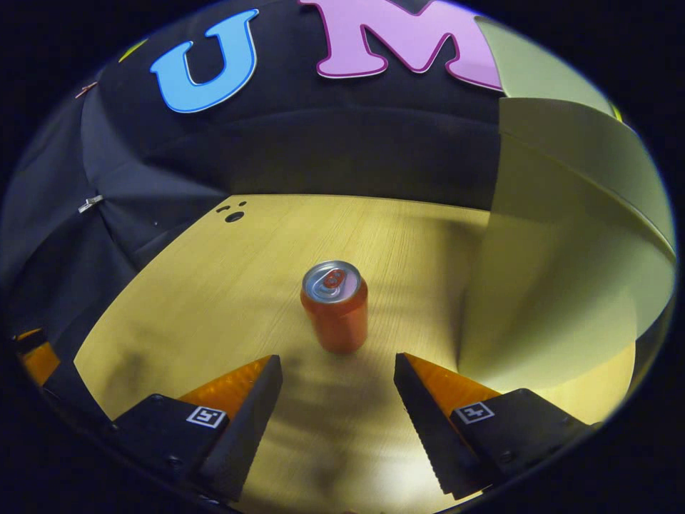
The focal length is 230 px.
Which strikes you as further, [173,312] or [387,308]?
[173,312]

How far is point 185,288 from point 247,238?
7.31 inches

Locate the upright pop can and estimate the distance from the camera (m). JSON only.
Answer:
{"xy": [335, 305], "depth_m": 0.181}

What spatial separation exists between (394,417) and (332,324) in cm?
13.2

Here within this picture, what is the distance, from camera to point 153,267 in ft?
1.473

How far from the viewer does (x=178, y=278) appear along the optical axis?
401mm

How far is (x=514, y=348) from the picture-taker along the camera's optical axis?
116 millimetres

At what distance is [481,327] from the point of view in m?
0.172

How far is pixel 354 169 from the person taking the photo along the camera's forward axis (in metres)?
0.470

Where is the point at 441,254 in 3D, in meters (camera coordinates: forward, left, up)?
(0.358, -0.165, 0.006)

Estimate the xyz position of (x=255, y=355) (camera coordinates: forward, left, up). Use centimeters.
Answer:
(25.0, 10.9, -14.1)

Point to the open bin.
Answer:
[562, 271]

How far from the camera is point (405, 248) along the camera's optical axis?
38.0 centimetres

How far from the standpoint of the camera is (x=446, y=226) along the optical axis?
0.417 metres

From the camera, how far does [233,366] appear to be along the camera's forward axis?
238 millimetres

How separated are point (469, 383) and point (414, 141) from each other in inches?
16.60

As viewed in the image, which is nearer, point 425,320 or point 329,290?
point 329,290

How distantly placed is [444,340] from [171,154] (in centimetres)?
83.4

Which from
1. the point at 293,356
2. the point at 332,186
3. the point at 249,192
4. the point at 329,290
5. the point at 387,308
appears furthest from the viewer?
the point at 249,192
